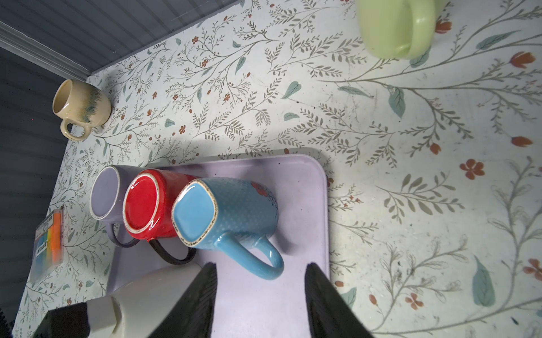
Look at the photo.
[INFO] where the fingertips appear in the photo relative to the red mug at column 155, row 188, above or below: below
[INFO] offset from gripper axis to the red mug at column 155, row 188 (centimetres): left by 12, down by 4
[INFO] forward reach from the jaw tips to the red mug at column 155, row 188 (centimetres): 13
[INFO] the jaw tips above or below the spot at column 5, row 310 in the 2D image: above
